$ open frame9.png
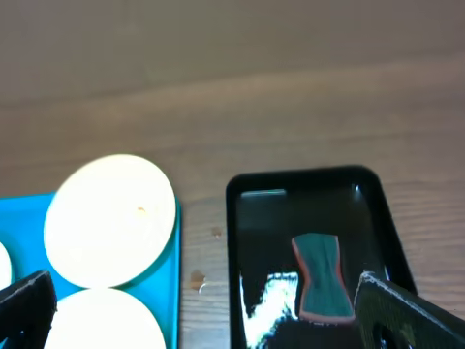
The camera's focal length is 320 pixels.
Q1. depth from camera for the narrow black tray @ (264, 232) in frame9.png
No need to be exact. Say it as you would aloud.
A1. Forty centimetres.

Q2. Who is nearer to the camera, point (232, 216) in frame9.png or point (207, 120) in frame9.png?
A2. Point (232, 216) in frame9.png.

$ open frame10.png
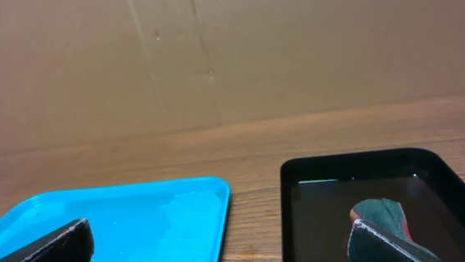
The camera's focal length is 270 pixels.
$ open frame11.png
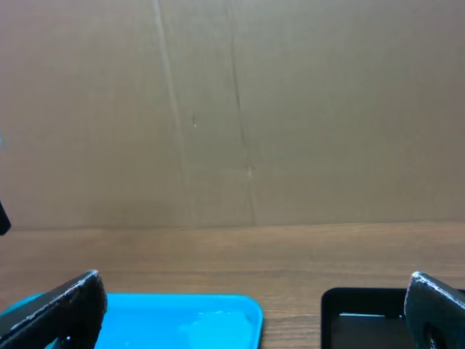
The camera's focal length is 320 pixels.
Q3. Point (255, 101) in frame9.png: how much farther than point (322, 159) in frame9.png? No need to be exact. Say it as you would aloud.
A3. Eight centimetres.

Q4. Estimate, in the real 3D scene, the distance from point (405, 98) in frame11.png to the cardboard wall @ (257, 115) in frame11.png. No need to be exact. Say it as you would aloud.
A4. Twenty-seven centimetres.

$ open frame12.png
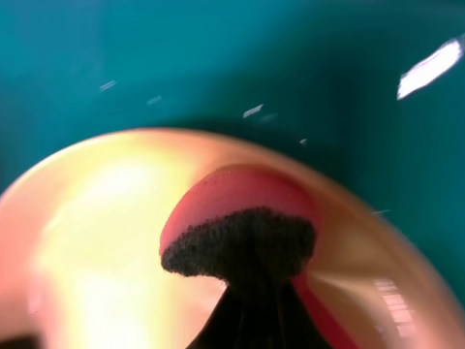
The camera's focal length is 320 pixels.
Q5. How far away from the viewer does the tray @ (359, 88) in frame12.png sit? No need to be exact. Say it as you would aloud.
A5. Nine centimetres.

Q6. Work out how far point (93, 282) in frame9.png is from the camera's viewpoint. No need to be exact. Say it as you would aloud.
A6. Thirty-seven centimetres.

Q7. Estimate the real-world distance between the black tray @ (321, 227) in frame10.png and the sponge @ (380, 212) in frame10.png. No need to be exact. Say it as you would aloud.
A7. Seven centimetres.

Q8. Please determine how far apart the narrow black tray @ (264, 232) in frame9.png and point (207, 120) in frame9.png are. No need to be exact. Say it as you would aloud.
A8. Twenty-two centimetres.

